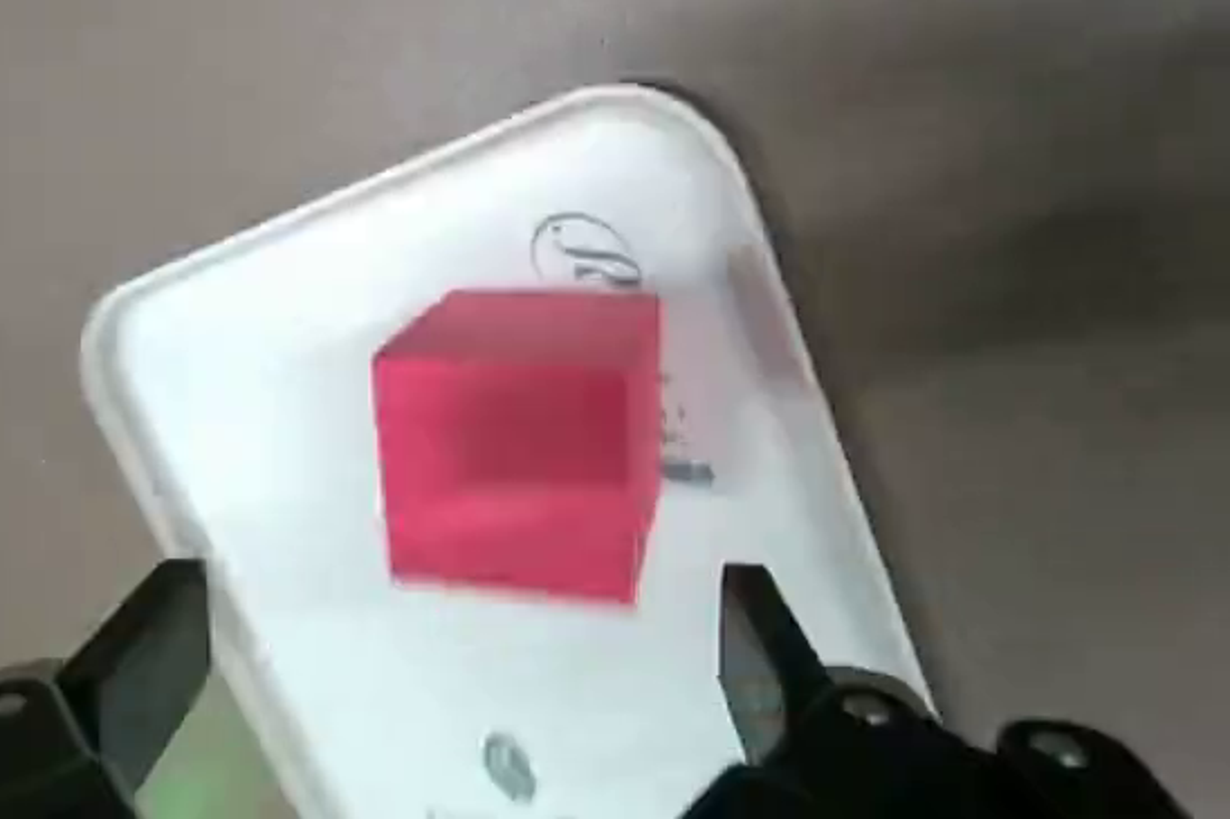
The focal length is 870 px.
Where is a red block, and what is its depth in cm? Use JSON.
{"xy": [519, 398], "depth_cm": 19.9}
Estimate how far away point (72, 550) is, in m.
0.33
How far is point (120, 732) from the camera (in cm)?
11.1
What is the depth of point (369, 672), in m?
0.31
